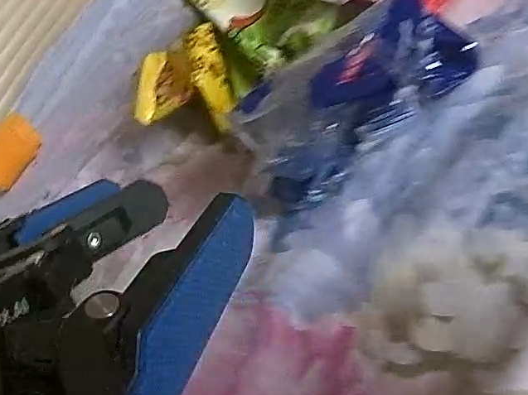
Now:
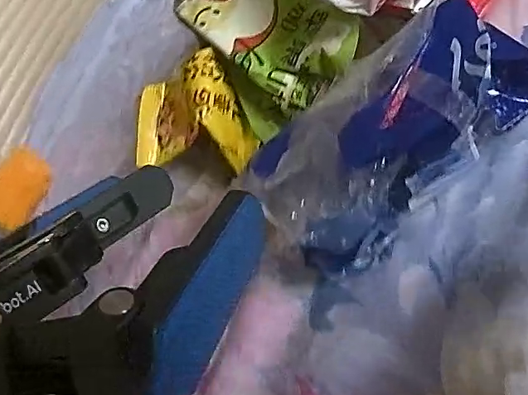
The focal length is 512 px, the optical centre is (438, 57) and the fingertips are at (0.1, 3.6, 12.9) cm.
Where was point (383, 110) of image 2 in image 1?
[343, 68]
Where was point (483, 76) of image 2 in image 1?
[425, 49]
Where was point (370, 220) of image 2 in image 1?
[326, 155]
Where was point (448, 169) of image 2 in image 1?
[392, 121]
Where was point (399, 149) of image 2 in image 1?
[353, 98]
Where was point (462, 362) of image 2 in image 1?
[389, 276]
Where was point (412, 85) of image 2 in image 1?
[368, 52]
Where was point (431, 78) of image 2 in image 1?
[381, 44]
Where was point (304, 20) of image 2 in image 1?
[290, 6]
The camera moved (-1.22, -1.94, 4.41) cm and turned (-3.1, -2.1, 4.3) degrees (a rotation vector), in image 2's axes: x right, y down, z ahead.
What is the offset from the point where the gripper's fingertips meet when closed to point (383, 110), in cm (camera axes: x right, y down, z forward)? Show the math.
Same point in image 1: (343, 68)
Lens distortion: small
Corrected for the turn = (343, 68) rotated by (3.1, 2.1, -4.3) degrees = (362, 47)
Disparity in y = 47 - 110 = -63 px
Pixels from centre = 47 - 57 = -10 px
Depth = (focal length * move down - pixels from centre * move ahead) / disparity = (512 * (-1.94) - (-10) * 4.41) / (-63) = (-993.28 - (-44.1)) / (-63) = -949.18 / (-63) = 15.1 cm
Right of the camera = (x - centre x) * depth / focal length = (383 - 438) * 15.1 / 512 = -1.6 cm
Down from the camera = (y - centre y) * depth / focal length = (110 - 57) * 15.1 / 512 = 1.6 cm
Offset = (right, down, depth) - fingertips = (-1.6, 1.6, 15.1) - (0.1, 3.6, 12.9) = (-1.7, -2.0, 2.2) cm
Would the fingertips close on that exact spot? no
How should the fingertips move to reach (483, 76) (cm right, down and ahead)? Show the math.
Same point in image 1: (425, 49)
Lens distortion: small
Corrected for the turn = (425, 49) rotated by (3.1, 2.1, -4.3) degrees = (442, 22)
Disparity in y = 22 - 76 = -54 px
Pixels from centre = 22 - 57 = -35 px
Depth = (focal length * move down - pixels from centre * move ahead) / disparity = (512 * (-1.94) - (-35) * 4.41) / (-54) = (-993.28 - (-154.35)) / (-54) = -838.93 / (-54) = 15.5 cm
Right of the camera = (x - centre x) * depth / focal length = (483 - 438) * 15.5 / 512 = 1.4 cm
Down from the camera = (y - centre y) * depth / focal length = (76 - 57) * 15.5 / 512 = 0.6 cm
Offset = (right, down, depth) - fingertips = (1.4, 0.6, 15.5) - (0.1, 3.6, 12.9) = (1.3, -3.0, 2.6) cm
Would the fingertips close on that exact spot? no
